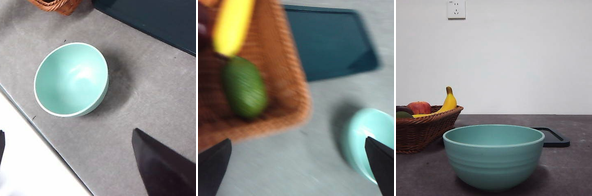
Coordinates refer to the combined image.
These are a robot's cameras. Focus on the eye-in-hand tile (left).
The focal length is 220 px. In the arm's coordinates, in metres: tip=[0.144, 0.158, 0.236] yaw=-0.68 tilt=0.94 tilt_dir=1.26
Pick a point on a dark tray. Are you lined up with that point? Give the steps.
Dark tray: at (169, 3)
Going straight down, the gripper lands at: (139, 173)
Gap right in the image ≈ 0.084 m
Gap up in the image ≈ 0.256 m
Image right, in the arm's axes = (cos(yaw), sin(yaw)) = (cos(-0.68), sin(-0.68)) = (0.778, -0.629)
Image up, in the arm's axes = (-sin(yaw), cos(yaw)) = (0.629, 0.778)
Move = gap right × image right + gap up × image up = 0.084 × (0.778, -0.629) + 0.256 × (0.629, 0.778) = (0.226, 0.146) m
New position = tip + move = (0.144, 0.158) + (0.226, 0.146) = (0.370, 0.304) m
Distance to move = √(0.226² + 0.146²) = 0.269 m
Lined up (within 0.02 m)? 0.269 ≥ 0.02, so no
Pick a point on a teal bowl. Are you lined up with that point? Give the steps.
Teal bowl: at (71, 79)
Going straight down, the gripper lands at: (139, 173)
Gap right in the image ≈ -0.092 m
Gap up in the image ≈ 0.153 m
Image right, in the arm's axes = (cos(yaw), sin(yaw)) = (cos(-0.68), sin(-0.68)) = (0.778, -0.629)
Image up, in the arm's axes = (-sin(yaw), cos(yaw)) = (0.629, 0.778)
Move = gap right × image right + gap up × image up = -0.092 × (0.778, -0.629) + 0.153 × (0.629, 0.778) = (0.025, 0.177) m
New position = tip + move = (0.144, 0.158) + (0.025, 0.177) = (0.169, 0.335) m
Distance to move = √(0.025² + 0.177²) = 0.179 m
Lined up (within 0.02 m)? 0.179 ≥ 0.02, so no
